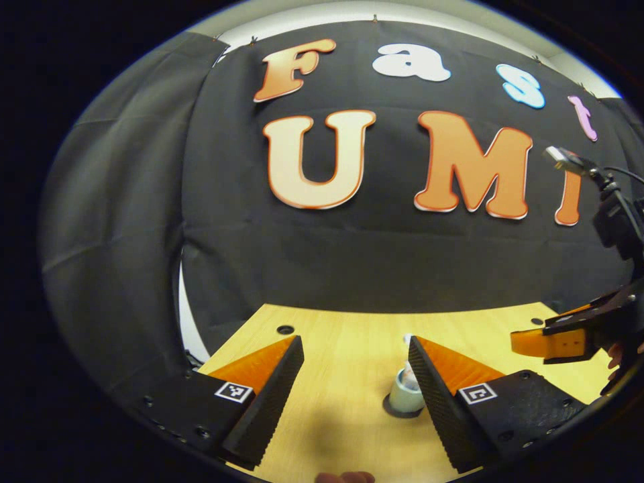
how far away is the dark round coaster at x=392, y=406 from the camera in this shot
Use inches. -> roughly 11 in
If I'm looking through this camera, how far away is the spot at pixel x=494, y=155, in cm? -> roughly 41 cm
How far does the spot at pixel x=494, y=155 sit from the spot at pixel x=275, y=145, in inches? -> roughly 25 in
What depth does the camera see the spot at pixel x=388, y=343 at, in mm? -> roughly 515 mm
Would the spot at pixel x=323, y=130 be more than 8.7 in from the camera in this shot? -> yes
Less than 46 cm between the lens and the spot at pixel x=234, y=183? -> no
